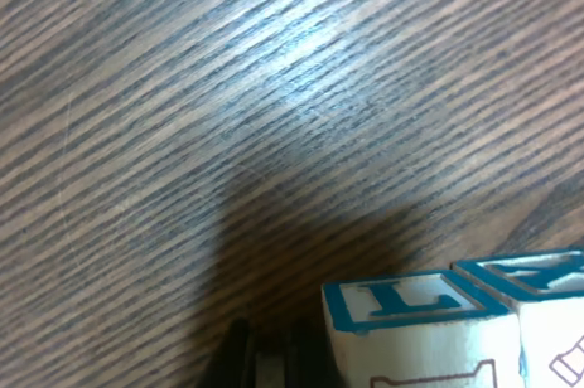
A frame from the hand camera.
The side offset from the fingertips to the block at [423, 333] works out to 1.1 inches right.
